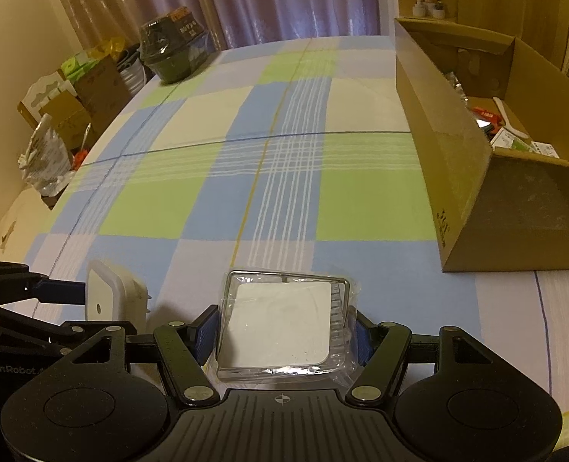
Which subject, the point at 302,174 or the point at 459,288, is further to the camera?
the point at 302,174

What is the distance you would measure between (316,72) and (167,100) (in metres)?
0.322

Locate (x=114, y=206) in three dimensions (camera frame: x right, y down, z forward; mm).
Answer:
(-247, -38, 364)

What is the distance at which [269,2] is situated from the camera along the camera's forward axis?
1168mm

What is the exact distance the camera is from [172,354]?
0.242ft

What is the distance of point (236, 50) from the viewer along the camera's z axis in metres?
0.670

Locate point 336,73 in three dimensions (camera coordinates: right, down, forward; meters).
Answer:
(0.098, -0.296, 0.472)

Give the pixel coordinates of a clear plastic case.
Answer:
(282, 322)

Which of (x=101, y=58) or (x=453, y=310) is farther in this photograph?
(x=101, y=58)

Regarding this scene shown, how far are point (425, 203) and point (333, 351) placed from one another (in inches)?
8.39

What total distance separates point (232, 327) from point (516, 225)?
0.649ft

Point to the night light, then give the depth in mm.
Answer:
[111, 297], 165 mm

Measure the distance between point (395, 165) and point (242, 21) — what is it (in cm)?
147.2

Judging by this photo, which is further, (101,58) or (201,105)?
(101,58)

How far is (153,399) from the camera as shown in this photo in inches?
1.98

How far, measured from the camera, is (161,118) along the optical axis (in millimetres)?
498

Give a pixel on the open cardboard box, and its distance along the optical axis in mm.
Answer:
[474, 150], 142 mm

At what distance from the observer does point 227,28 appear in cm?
126.3

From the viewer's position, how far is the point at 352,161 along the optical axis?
322 millimetres

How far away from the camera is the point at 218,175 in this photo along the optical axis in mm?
352
